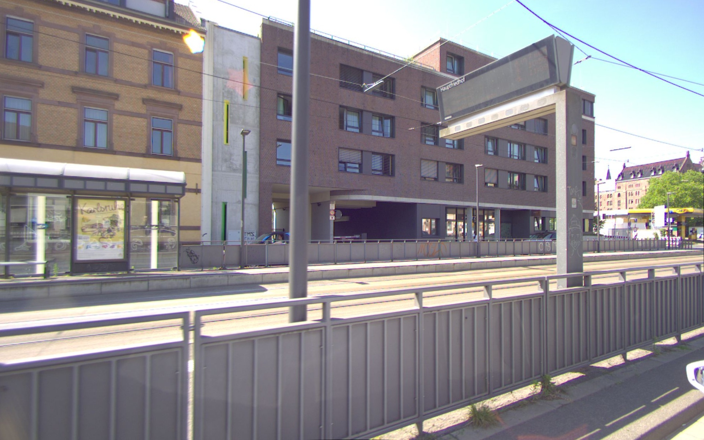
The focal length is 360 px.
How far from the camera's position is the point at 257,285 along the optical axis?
1015 cm

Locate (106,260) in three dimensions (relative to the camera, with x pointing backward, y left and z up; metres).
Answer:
(-10.81, 7.42, -1.10)

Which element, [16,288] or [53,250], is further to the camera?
[53,250]

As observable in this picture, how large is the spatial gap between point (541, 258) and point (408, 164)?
44.0 ft

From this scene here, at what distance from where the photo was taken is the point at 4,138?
1677cm

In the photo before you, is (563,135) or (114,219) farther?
(114,219)

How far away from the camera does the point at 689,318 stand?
195 inches

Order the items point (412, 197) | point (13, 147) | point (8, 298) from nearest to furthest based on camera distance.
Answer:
point (8, 298), point (13, 147), point (412, 197)

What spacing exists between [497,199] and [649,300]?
31.8 meters

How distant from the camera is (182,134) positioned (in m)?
20.7

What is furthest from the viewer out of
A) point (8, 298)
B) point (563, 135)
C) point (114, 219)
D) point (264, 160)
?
point (264, 160)

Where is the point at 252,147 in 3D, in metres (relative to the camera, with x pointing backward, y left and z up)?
(-22.97, 6.50, 4.62)

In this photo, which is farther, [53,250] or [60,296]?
[53,250]

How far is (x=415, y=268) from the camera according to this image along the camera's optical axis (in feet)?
46.1

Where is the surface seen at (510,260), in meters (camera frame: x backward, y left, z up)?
(-16.99, -7.33, -1.69)

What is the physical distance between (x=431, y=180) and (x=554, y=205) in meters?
27.0

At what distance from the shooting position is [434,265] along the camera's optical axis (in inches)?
572

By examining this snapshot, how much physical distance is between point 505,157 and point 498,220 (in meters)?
7.59

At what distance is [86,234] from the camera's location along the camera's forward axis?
414 inches

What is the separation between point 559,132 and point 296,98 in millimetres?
2774

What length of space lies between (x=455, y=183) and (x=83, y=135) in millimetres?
26334

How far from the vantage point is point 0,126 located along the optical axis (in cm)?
1701

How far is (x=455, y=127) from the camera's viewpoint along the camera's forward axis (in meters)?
4.71
